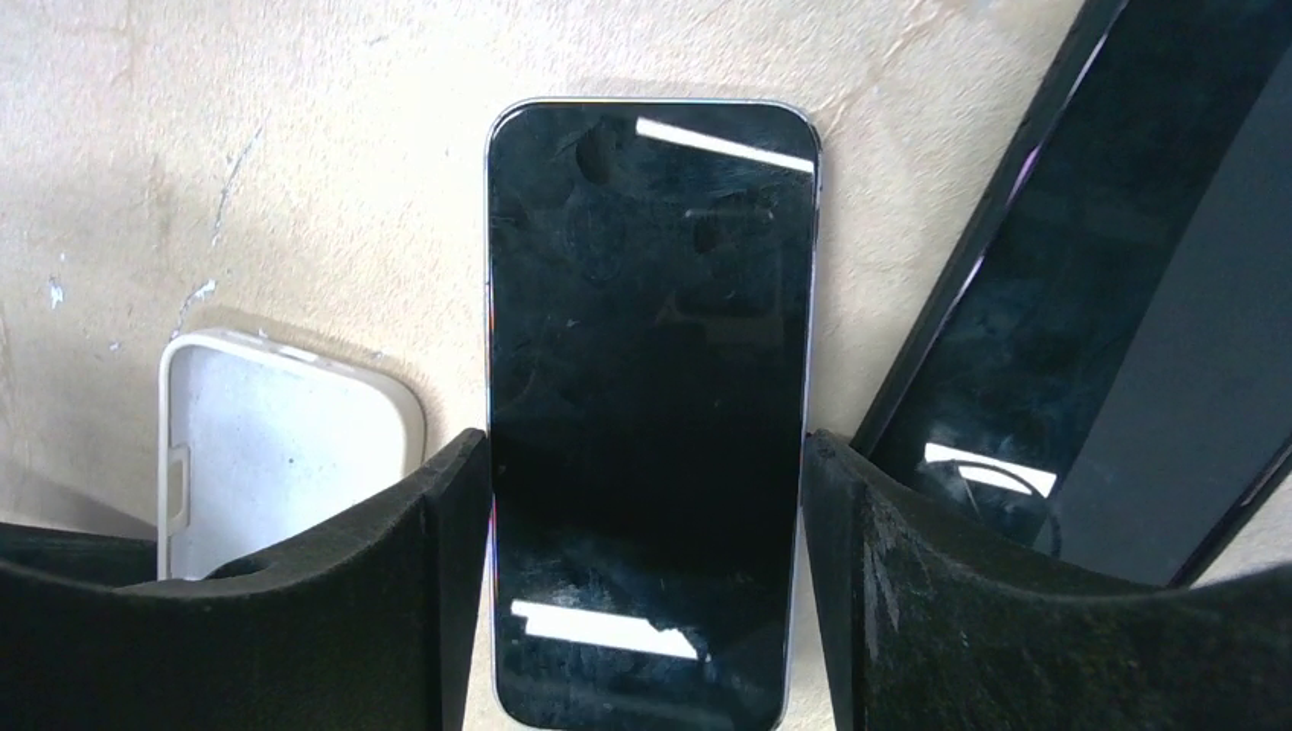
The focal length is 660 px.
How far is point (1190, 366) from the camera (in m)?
0.128
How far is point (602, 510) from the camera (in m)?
0.148
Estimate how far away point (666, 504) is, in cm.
14.7
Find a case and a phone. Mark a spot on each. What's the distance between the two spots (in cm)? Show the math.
Case: at (293, 430), depth ≈ 19.1 cm
Phone: at (652, 194), depth ≈ 13.6 cm
Difference in the image plane ≈ 11.7 cm
Depth difference = 19.1 − 13.6 = 5.5 cm
Straight-line distance = √(difference in the image plane² + depth difference²) = √(11.7² + 5.5²) = 12.9 cm
